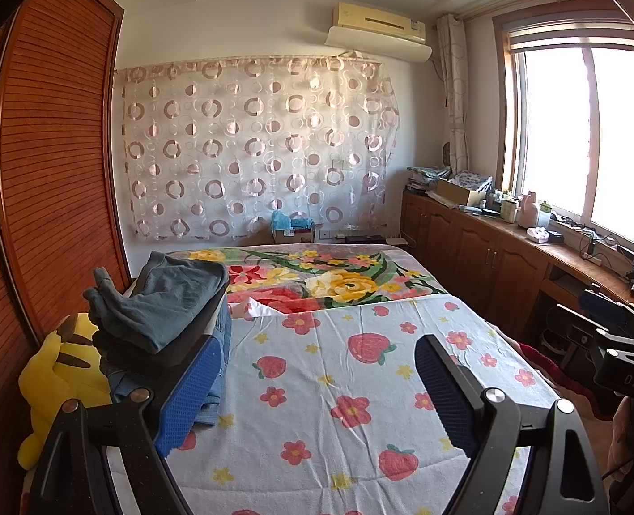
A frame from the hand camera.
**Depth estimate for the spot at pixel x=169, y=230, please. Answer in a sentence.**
The camera is separated from the spot at pixel x=169, y=230 by 202 centimeters.

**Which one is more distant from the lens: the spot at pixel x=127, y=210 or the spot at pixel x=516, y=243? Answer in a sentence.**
Comparing the spot at pixel x=516, y=243 and the spot at pixel x=127, y=210, the more distant object is the spot at pixel x=127, y=210.

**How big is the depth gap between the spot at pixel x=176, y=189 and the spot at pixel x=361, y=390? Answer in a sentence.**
The front-to-back separation from the spot at pixel x=361, y=390 back to the spot at pixel x=176, y=189 is 156 centimeters.

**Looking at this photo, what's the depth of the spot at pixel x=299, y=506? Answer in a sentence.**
The spot at pixel x=299, y=506 appears at a camera distance of 20 centimeters.

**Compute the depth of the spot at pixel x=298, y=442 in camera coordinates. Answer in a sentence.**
Seen from the camera, the spot at pixel x=298, y=442 lies at a depth of 28 centimeters.

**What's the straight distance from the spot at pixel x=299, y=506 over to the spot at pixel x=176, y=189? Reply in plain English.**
Straight-line distance, the spot at pixel x=299, y=506 to the spot at pixel x=176, y=189: 218 centimeters.

